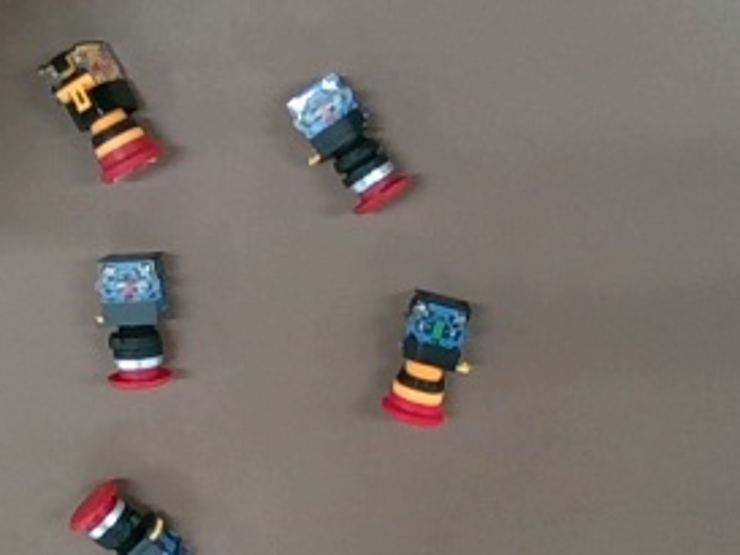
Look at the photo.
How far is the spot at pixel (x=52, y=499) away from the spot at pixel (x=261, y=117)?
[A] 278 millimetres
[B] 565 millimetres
[A]
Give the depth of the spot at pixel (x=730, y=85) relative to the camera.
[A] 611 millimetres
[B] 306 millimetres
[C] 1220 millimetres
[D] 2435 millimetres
[A]
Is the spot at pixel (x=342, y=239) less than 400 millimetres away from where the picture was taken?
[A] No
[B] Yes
[A]
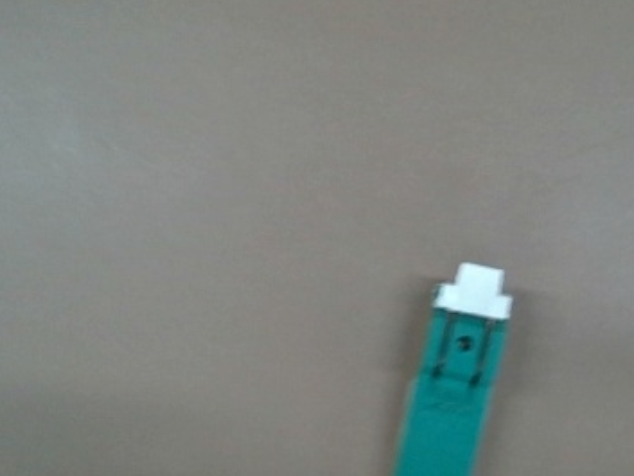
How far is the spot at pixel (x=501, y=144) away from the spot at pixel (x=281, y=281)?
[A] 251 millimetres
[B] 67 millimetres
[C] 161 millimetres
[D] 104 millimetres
[C]
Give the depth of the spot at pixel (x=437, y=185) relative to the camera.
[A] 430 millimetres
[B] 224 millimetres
[A]
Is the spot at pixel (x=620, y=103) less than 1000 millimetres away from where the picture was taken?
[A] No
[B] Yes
[B]
